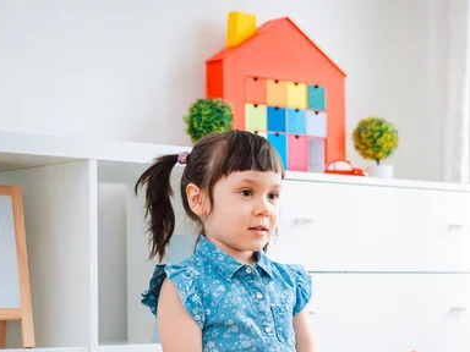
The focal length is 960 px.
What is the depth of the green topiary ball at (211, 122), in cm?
237.5
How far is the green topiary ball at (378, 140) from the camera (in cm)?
275.0
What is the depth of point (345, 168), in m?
2.594
